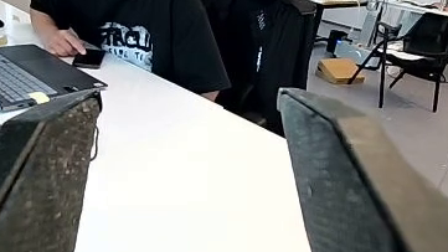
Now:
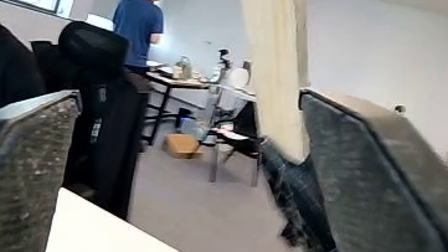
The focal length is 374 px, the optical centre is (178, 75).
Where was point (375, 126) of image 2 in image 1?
on the gripper
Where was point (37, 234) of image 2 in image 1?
on the gripper
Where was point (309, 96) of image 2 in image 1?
on the gripper
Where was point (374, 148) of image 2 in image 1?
on the gripper
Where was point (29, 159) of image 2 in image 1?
on the gripper
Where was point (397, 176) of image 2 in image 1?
on the gripper
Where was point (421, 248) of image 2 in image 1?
on the gripper
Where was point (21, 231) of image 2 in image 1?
on the gripper
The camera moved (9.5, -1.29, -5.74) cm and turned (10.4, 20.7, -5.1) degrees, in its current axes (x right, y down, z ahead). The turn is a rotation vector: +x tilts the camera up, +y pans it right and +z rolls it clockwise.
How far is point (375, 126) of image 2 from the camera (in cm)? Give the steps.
Same point in image 1: it moves with the camera, so can't triangulate
Depth ≈ 6.8 cm
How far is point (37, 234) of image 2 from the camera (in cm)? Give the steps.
Same point in image 1: it moves with the camera, so can't triangulate
Depth ≈ 7.4 cm
